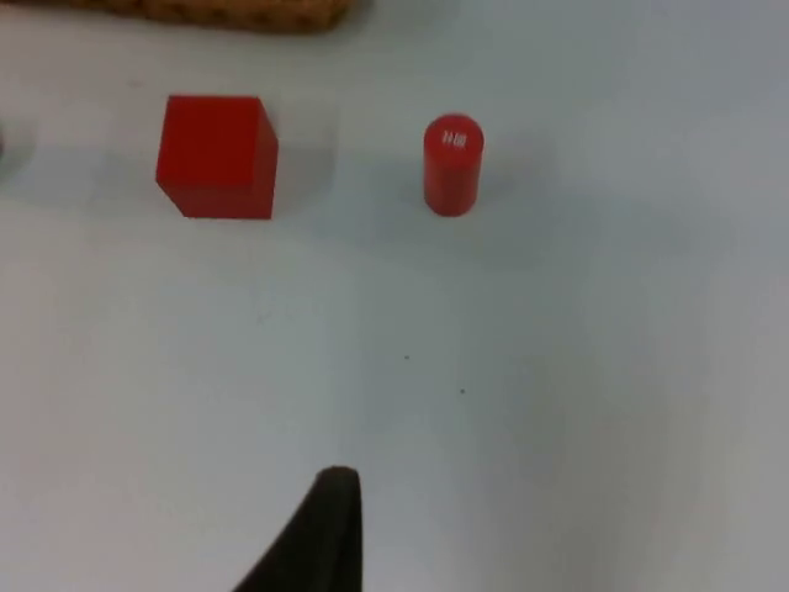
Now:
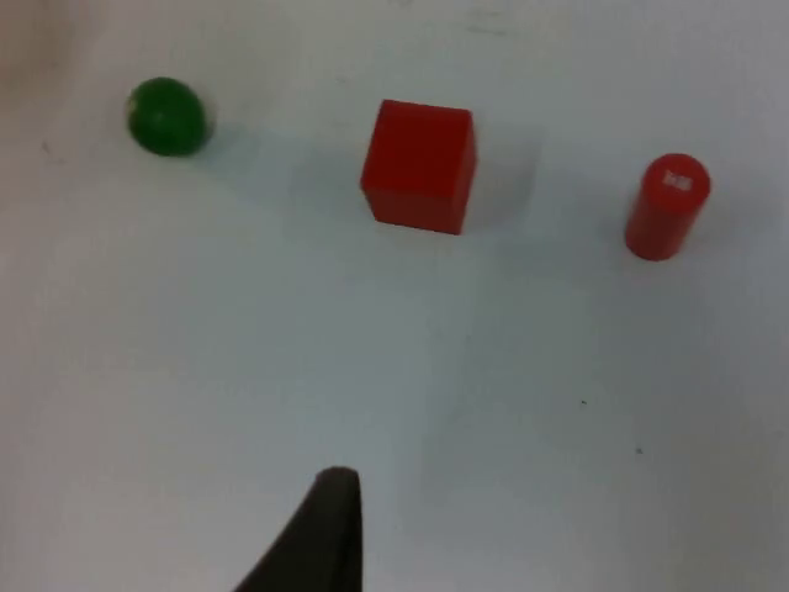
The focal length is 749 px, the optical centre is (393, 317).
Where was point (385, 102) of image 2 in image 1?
[171, 98]
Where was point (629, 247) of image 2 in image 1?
[430, 208]
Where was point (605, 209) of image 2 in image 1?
[404, 177]
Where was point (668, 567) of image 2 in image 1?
[503, 494]
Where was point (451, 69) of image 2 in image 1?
[240, 62]
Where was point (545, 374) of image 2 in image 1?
[370, 338]
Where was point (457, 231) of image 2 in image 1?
[268, 216]
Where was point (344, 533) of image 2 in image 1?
on the gripper
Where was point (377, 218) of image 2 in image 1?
[185, 214]
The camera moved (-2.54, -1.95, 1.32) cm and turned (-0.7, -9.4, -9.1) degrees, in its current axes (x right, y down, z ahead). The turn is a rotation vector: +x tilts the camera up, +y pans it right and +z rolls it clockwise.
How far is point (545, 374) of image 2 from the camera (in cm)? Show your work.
Match in image 1: (370, 338)
Lens distortion: small
Without the rotation = (370, 338) rotated by (0.7, 9.4, 9.1) degrees = (491, 335)
Parallax in x = 491 - 545 = -54 px
Pixels from centre = 491 - 393 = 98 px
Depth = (focal length * move right - pixels from centre * move ahead) / parallax = (749 * (-2.54) - 98 * 1.32) / (-54) = (-1902.46 - 129.36) / (-54) = -2031.82 / (-54) = 37.6 cm
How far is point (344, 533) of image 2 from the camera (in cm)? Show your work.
Match in image 1: it moves with the camera, so can't triangulate
Estimated depth ~ 9.2 cm
